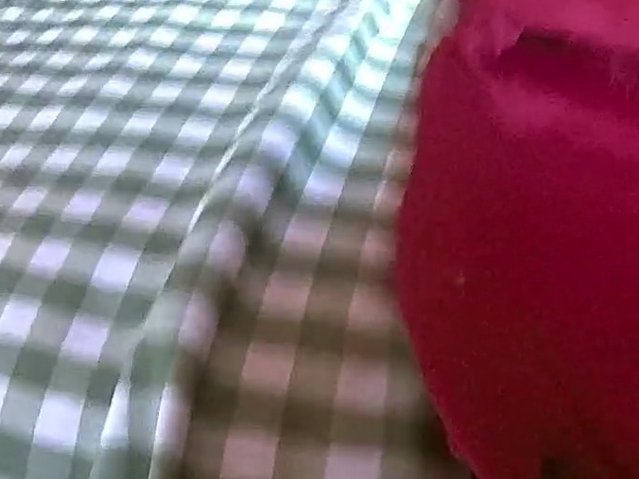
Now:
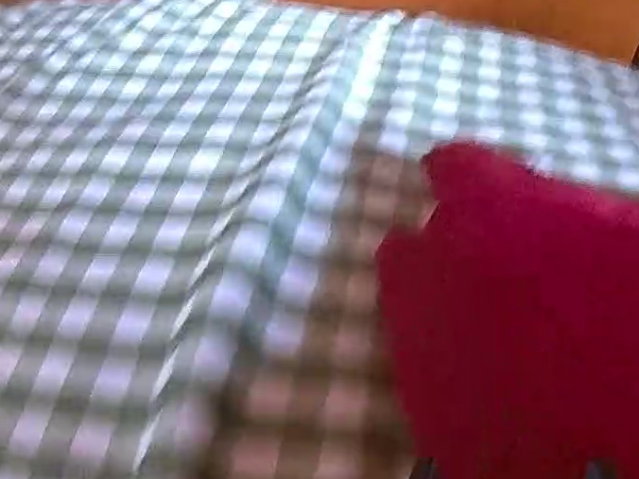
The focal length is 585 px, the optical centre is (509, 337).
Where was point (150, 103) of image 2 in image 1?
out of view
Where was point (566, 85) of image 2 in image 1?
hidden
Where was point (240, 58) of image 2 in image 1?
out of view
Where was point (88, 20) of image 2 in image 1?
out of view
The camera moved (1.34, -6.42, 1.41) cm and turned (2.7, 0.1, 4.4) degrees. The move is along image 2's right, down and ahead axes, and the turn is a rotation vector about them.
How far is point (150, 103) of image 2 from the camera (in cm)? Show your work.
Match in image 1: out of view, so can't triangulate
Estimated depth ≈ 30.8 cm
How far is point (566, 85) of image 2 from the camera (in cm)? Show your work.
Match in image 1: hidden, so can't triangulate
Estimated depth ≈ 42.3 cm
